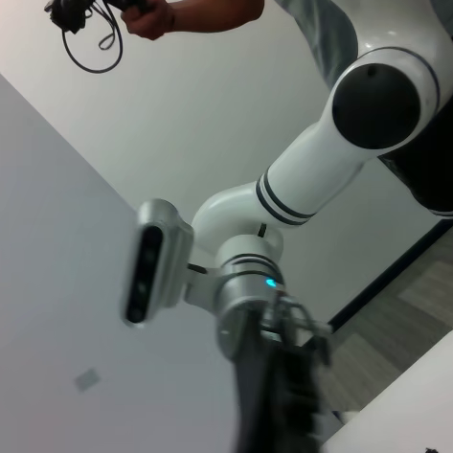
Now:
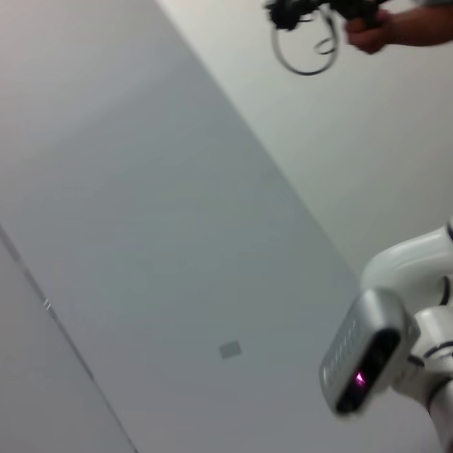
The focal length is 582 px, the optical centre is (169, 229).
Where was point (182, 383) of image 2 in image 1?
[41, 428]
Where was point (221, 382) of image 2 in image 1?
[84, 415]
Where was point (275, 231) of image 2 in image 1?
[110, 244]
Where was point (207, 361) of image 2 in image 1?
[64, 397]
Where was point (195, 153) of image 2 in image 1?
[9, 176]
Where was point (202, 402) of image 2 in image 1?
[67, 442]
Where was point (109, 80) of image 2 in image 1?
out of view
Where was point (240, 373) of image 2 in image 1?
[102, 401]
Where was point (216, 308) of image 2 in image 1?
[64, 339]
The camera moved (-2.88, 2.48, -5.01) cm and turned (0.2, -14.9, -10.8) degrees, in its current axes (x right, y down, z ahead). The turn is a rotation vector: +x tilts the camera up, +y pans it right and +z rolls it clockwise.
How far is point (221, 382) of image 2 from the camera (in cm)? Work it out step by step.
Same point in image 1: (84, 415)
Lens distortion: small
Corrected for the turn = (84, 415) rotated by (-0.2, 14.9, 10.8) degrees = (202, 410)
Disparity in y = 410 − 382 = 28 px
Pixels from centre = 410 − 229 = 181 px
Depth = (focal length × move down − pixels from centre × move ahead) / disparity = (582 × 2.48 − 181 × (-5.01)) / 28 = (1443.36 − (-906.81)) / 28 = 2350.17 / 28 = 83.9 cm
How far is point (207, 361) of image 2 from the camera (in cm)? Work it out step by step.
Same point in image 1: (64, 397)
Lens distortion: small
Corrected for the turn = (64, 397) rotated by (-0.2, 14.9, 10.8) degrees = (186, 388)
Disparity in y = 388 − 361 = 27 px
Pixels from centre = 388 − 229 = 159 px
Depth = (focal length × move down − pixels from centre × move ahead) / disparity = (582 × 2.48 − 159 × (-5.01)) / 27 = (1443.36 − (-796.59)) / 27 = 2239.95 / 27 = 83.0 cm
